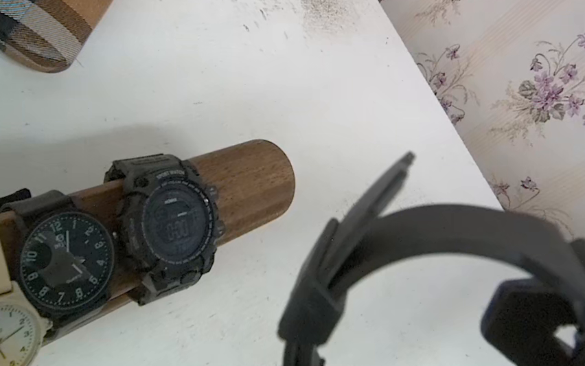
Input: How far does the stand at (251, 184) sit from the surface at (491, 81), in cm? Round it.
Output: Looks like 53 centimetres.
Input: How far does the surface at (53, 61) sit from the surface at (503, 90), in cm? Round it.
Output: Looks like 60 centimetres.
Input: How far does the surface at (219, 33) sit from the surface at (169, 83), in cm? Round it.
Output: Looks like 9 centimetres.
